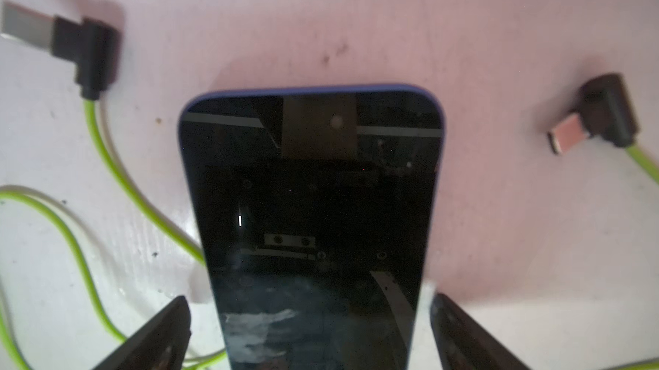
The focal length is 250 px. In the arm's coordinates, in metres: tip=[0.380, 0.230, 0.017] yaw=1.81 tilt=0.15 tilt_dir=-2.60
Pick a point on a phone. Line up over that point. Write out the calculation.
Phone: at (311, 167)
Where the gripper would land: (313, 309)
Offset right in the image ≈ -0.001 m
Offset up in the image ≈ 0.056 m
Image right, in the arm's axes = (cos(yaw), sin(yaw)) = (cos(1.81), sin(1.81)) = (-0.237, 0.972)
Image up, in the arm's axes = (-sin(yaw), cos(yaw)) = (-0.972, -0.237)
Move = offset right · image right + offset up · image up = -0.001 · (-0.237, 0.972) + 0.056 · (-0.972, -0.237) = (-0.054, -0.014) m
New position = tip + move = (0.380, 0.230) + (-0.054, -0.014) = (0.326, 0.216) m
Length of the move = √((-0.054)² + (-0.014)²) = 0.056 m
Lined up already (within 0.02 m)? 0.056 ≥ 0.02, so no
